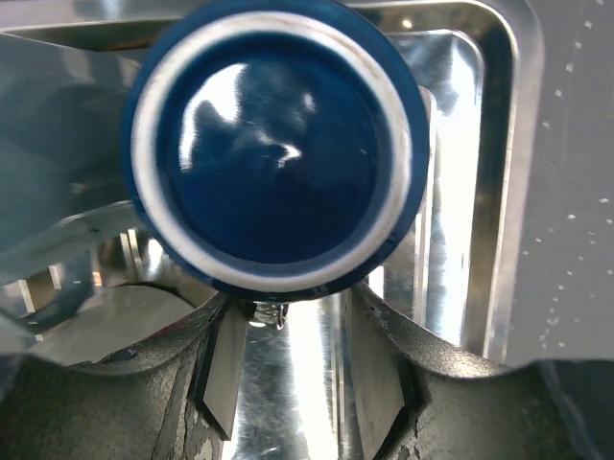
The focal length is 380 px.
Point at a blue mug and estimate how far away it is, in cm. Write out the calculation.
Pixel: (275, 136)
Endpoints: (123, 150), (428, 150)
Span in the image = 428 - 123 = 305 px
True span ≈ 7.5 cm
Depth = focal length × true span / span in the image = 380 × 7.5 / 305 = 9.3 cm
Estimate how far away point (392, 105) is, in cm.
8.9
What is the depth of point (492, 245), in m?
0.180
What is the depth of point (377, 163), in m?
0.093
